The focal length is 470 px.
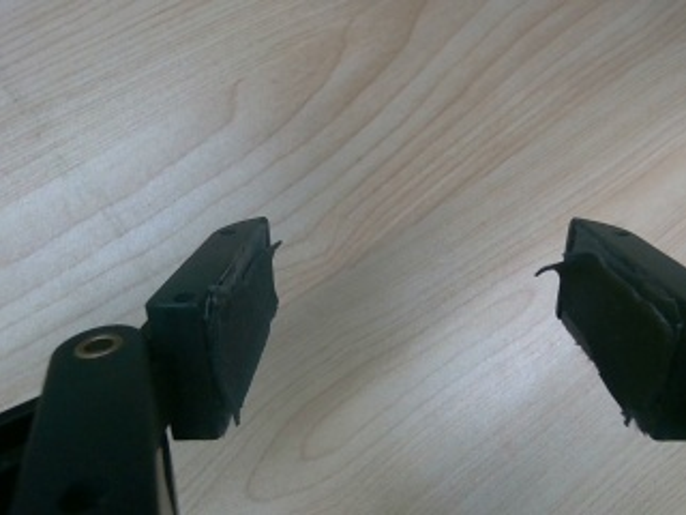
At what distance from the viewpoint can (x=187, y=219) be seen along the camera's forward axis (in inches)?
6.84

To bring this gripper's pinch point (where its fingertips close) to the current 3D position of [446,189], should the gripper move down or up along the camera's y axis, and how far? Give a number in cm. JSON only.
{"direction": "up", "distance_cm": 3.4}

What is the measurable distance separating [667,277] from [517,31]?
160 millimetres

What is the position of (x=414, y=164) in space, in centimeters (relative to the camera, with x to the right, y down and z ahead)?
(2.9, -3.7, 18.2)

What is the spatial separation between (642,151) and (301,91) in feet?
0.480

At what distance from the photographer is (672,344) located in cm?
6.9

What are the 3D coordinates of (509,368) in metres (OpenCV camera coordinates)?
(0.062, 0.041, 0.170)

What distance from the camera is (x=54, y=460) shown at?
5.5 cm

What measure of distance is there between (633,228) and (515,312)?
0.064 metres

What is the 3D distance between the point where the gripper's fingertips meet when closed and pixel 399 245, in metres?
0.065

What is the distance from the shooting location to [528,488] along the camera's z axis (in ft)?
0.532

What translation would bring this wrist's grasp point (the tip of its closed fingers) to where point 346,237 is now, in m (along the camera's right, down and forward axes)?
(-0.018, -0.015, 0.063)

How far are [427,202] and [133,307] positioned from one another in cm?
11.2

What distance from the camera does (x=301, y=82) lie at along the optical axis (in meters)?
0.186

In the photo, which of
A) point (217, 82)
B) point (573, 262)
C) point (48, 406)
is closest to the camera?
point (48, 406)

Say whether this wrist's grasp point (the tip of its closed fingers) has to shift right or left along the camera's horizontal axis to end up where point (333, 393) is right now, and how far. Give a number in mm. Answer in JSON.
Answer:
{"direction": "left", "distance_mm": 23}

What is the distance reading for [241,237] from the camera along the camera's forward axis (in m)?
0.099

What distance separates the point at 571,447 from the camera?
0.165 m

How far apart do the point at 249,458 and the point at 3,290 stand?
0.329 feet

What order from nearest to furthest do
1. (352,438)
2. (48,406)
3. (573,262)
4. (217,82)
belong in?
(48,406) < (573,262) < (352,438) < (217,82)

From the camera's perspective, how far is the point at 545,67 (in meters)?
0.194

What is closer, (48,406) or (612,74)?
(48,406)

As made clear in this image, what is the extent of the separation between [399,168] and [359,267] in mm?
42

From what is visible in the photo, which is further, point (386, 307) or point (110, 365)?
point (386, 307)

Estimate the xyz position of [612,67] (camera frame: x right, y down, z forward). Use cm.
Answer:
(11.9, -8.4, 19.6)

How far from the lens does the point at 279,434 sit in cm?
16.2
